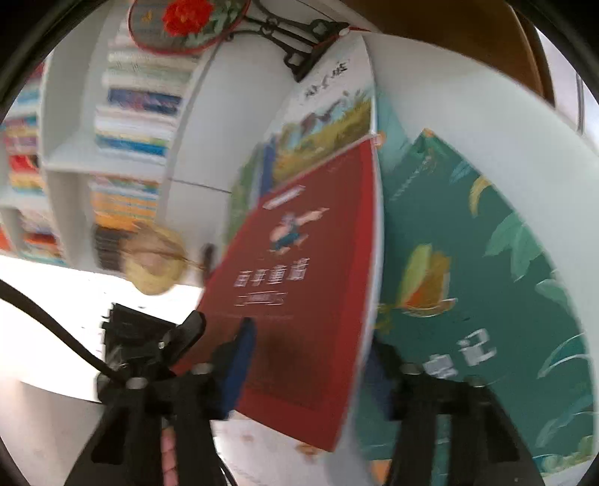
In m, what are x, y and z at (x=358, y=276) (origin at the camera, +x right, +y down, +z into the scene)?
(0.029, 0.006, 0.116)

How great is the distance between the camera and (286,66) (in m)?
0.313

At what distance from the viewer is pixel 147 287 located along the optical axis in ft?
1.593

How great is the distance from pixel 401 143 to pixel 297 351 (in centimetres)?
16.0

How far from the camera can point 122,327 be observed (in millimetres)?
183

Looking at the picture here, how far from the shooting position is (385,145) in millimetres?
158

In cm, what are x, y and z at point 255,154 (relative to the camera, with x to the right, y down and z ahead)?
(-8.4, -19.9, 37.4)

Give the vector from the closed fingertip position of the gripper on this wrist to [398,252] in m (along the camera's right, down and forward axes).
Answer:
(0.058, -0.045, 0.005)

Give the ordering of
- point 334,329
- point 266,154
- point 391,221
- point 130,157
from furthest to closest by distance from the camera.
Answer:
point 130,157, point 266,154, point 391,221, point 334,329

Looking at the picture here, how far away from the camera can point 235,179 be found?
52.7 centimetres

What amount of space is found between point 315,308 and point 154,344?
4.90 inches

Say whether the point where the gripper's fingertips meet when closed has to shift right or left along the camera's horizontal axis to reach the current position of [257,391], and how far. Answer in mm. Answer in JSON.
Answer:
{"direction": "left", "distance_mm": 26}

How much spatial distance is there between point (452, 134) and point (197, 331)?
221 millimetres

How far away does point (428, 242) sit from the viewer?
11.8 centimetres

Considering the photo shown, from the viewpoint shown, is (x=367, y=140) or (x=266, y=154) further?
(x=266, y=154)

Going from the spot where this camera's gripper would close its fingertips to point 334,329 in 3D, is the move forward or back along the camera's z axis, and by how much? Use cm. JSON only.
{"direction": "back", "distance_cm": 2.1}

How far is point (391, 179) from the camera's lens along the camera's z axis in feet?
0.467

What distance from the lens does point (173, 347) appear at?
0.460 ft

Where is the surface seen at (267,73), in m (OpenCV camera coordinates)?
(-0.064, -0.361, 0.319)

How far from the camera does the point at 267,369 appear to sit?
0.119 meters

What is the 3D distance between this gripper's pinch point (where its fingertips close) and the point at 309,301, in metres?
0.016

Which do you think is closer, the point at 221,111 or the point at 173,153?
the point at 221,111

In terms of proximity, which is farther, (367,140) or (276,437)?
(276,437)

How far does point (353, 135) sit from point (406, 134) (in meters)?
0.053

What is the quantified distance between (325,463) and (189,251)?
710 millimetres

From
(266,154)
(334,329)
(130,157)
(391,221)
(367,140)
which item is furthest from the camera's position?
(130,157)

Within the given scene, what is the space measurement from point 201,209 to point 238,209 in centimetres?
26.9
